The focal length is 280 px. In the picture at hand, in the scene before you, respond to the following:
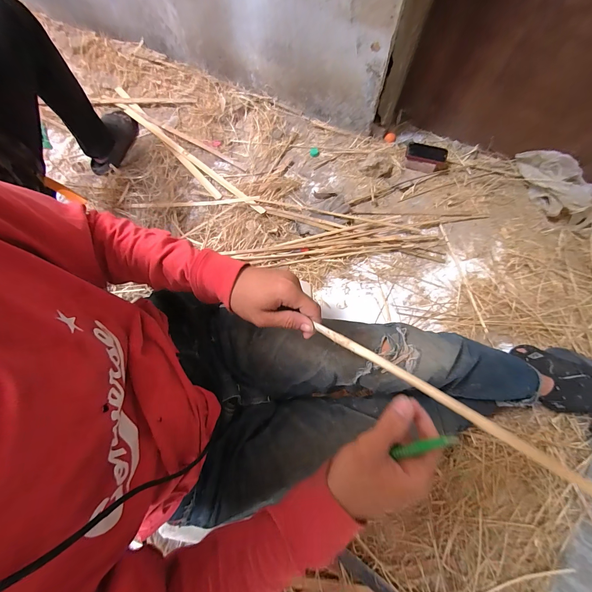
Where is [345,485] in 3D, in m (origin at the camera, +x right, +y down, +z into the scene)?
(0.047, 0.181, 0.264)

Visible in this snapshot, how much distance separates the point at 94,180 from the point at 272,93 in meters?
0.756

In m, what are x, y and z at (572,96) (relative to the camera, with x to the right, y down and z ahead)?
(0.796, -0.574, 0.792)

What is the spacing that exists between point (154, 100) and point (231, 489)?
4.539 ft

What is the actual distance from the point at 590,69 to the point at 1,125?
149.9 cm

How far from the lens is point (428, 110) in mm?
1018

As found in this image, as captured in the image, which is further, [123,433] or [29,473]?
[123,433]

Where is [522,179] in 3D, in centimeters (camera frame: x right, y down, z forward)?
(79.0, -40.7, 95.8)

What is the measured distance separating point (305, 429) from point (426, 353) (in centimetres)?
25.0

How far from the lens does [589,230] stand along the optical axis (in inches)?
35.88

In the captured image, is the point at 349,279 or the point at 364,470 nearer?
the point at 364,470

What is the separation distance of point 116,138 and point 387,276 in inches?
45.64

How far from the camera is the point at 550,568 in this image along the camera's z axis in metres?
0.626

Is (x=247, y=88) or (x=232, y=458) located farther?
(x=247, y=88)

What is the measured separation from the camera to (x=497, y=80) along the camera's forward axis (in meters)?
0.825

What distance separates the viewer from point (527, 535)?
656mm

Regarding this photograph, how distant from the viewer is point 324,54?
855 millimetres

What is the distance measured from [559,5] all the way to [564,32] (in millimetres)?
59

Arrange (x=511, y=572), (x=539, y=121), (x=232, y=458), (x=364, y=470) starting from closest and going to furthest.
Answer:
(x=364, y=470)
(x=232, y=458)
(x=511, y=572)
(x=539, y=121)

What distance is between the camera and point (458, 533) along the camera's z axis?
68.2 cm

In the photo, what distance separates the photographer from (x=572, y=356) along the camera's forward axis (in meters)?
0.756

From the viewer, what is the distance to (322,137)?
1.046m

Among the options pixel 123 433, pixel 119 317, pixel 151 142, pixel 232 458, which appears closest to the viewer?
pixel 123 433
